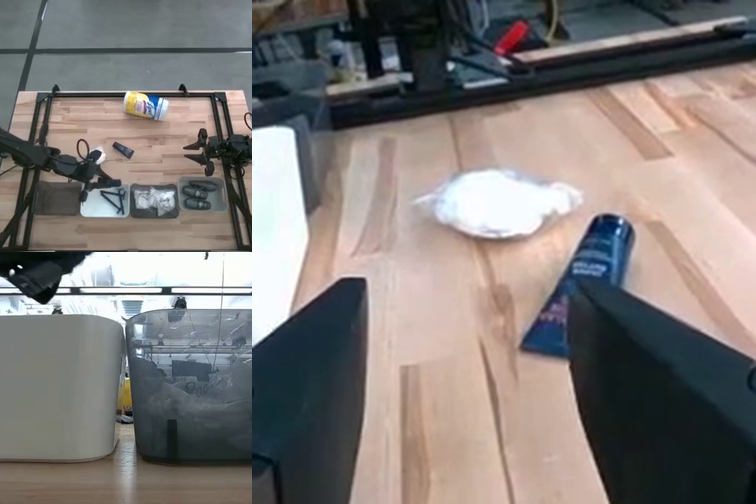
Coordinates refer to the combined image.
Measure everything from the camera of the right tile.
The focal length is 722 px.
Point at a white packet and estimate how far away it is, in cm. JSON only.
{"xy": [497, 203], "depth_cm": 50.0}
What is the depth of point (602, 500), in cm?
28.1
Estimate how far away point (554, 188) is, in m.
0.526
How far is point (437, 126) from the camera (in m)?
0.719
